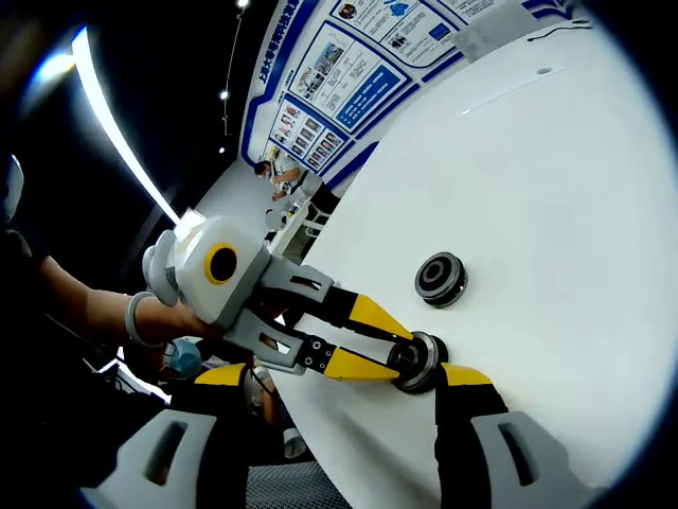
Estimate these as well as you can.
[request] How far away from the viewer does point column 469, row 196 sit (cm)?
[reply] 20 centimetres
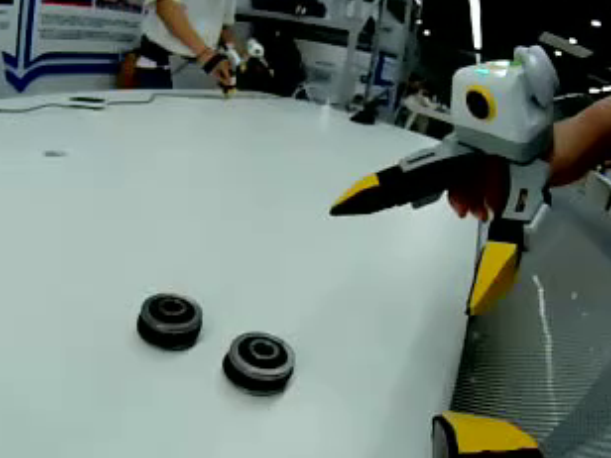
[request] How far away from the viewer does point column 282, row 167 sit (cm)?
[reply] 73 centimetres
